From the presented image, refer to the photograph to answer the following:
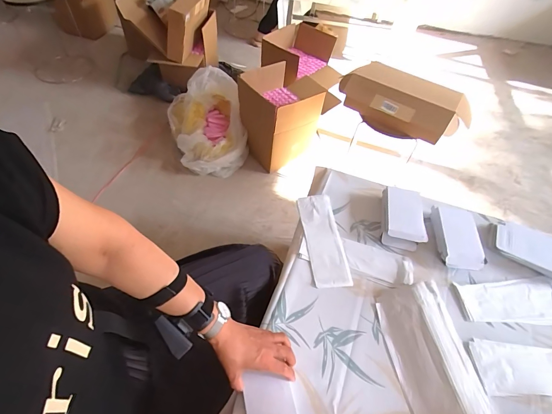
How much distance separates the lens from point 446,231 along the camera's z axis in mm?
777

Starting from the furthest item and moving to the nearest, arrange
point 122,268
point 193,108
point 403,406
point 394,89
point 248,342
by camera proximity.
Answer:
point 193,108 → point 394,89 → point 403,406 → point 248,342 → point 122,268

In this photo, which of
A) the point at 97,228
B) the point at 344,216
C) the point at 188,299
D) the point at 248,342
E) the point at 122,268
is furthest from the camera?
the point at 344,216

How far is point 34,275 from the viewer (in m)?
0.246

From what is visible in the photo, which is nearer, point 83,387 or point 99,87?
point 83,387

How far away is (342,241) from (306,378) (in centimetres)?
32.5

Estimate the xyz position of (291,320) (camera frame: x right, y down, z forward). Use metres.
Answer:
(0.033, 0.237, 0.651)

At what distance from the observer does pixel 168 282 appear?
17.62 inches

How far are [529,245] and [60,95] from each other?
233.3 cm

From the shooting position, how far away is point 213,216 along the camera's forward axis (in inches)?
54.09

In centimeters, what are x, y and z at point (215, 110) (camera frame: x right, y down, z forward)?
(-32.1, -51.3, 161.2)

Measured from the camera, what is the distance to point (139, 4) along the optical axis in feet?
5.399

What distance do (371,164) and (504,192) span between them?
685 millimetres

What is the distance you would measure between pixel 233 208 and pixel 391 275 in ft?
2.747

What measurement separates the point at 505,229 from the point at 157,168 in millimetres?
1459

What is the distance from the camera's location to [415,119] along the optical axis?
1051 millimetres

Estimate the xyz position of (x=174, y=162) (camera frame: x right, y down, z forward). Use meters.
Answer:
(-0.535, -0.235, 1.601)

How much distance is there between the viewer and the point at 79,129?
1682mm

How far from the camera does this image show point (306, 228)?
79.4 centimetres

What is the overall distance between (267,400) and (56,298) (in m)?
0.421

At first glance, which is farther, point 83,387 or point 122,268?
point 122,268

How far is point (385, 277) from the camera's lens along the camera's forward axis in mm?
731

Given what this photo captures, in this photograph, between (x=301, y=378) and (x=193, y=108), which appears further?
(x=193, y=108)
